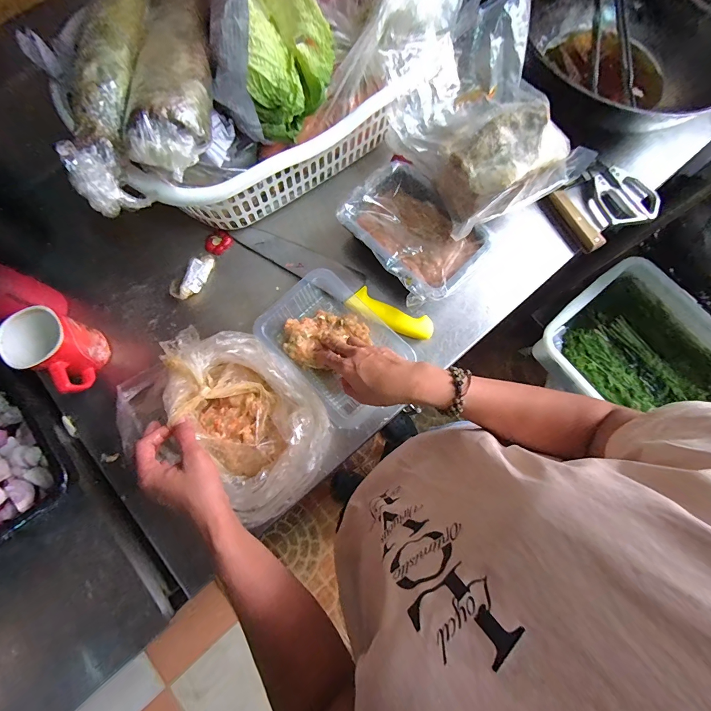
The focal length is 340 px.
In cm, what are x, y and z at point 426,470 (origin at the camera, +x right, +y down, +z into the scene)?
(7.4, 12.1, 35.7)

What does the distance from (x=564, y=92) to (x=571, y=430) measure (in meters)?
0.49

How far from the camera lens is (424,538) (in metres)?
0.26

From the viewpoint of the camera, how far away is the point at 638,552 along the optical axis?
0.529 feet

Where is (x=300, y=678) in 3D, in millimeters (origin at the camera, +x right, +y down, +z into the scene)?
(-49, 286, 302)

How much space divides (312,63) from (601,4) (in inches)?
20.58

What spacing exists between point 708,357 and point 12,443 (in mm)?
1353

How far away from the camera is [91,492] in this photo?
43.1cm

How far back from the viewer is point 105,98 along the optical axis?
342 millimetres

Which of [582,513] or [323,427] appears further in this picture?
[323,427]

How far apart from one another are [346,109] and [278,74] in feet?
0.33

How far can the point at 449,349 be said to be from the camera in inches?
19.82

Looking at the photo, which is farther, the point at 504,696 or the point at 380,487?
the point at 380,487

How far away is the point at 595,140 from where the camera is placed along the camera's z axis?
0.54 metres

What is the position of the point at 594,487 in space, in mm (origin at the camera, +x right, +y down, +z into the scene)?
(140, 77, 200)

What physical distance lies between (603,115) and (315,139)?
41.9 centimetres

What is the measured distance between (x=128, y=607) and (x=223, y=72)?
627 mm

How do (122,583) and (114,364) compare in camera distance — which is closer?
(122,583)

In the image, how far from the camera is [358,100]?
18.23 inches

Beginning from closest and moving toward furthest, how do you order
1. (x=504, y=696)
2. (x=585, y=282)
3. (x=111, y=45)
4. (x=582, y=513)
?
(x=504, y=696) < (x=582, y=513) < (x=111, y=45) < (x=585, y=282)

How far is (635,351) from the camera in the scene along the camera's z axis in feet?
2.67

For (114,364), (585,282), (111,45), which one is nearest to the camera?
(111,45)

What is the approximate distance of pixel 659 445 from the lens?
24.2 centimetres
